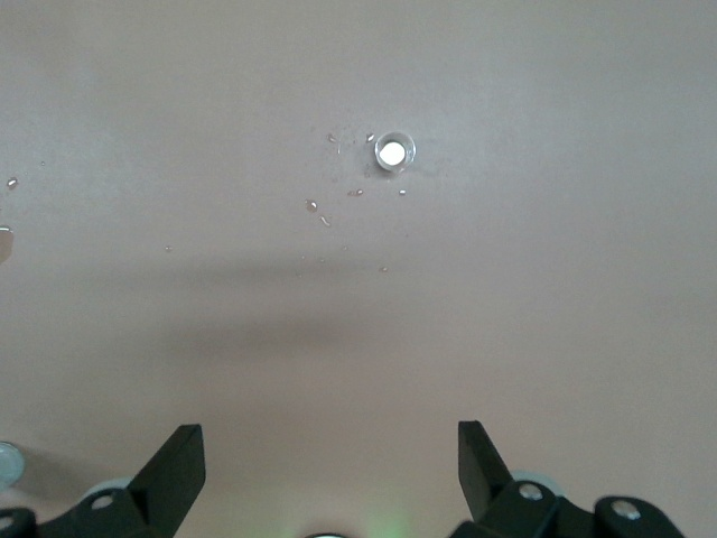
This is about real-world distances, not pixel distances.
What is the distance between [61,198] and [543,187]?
2.246ft

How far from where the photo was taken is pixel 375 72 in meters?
0.58

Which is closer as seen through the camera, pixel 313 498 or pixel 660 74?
pixel 660 74

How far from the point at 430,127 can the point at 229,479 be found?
62.1cm

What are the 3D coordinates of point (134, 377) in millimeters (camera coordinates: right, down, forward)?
(-346, 163, 659)

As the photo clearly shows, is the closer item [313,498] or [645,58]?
[645,58]

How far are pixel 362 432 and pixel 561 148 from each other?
51.0 centimetres

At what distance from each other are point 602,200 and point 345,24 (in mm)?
429

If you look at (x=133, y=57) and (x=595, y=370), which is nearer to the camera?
(x=133, y=57)

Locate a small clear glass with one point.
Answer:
[392, 151]

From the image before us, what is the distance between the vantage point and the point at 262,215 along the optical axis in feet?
2.02

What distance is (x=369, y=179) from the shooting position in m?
0.61

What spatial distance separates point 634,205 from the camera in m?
0.61

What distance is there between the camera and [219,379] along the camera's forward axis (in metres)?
0.66

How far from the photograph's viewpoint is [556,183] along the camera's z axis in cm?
60.6

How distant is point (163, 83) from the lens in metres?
0.58

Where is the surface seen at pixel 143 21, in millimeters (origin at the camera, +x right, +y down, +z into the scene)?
(-288, -331, 570)

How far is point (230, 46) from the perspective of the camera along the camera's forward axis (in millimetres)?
576
